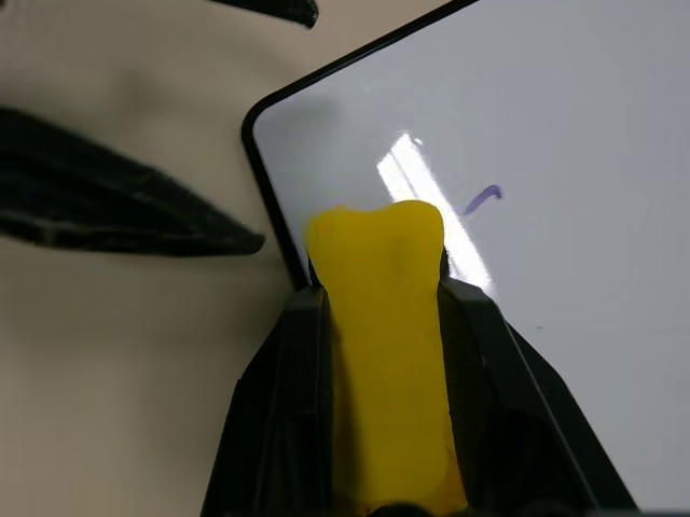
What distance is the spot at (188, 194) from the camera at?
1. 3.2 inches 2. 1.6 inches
1. 3.2 inches
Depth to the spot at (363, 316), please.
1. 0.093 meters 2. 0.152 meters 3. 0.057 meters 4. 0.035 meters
1. 0.093 meters
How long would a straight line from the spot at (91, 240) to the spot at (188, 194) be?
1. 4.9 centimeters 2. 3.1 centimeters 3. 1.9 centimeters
3. 1.9 centimeters
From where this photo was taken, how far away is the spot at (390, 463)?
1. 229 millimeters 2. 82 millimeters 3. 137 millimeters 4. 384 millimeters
2. 82 millimeters
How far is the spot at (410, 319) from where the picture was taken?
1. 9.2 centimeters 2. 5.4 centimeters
1. 9.2 centimeters
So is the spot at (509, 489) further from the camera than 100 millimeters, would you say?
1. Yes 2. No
2. No
